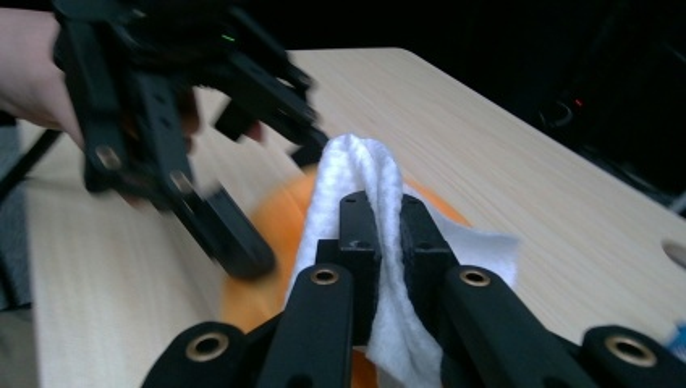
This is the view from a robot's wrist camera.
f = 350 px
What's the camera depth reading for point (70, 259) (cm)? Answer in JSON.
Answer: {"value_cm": 22.8}
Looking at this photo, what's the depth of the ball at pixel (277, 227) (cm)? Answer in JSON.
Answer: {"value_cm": 11.8}
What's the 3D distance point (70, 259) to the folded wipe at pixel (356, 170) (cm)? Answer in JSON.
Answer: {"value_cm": 21.9}
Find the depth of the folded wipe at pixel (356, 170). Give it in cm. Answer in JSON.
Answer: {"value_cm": 11.9}
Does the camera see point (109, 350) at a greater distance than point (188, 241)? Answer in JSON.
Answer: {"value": false}
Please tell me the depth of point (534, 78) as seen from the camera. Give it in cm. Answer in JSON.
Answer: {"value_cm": 149.1}
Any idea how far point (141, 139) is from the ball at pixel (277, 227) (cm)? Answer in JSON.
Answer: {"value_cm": 6.3}
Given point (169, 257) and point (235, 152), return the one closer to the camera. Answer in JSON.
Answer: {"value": "point (169, 257)"}
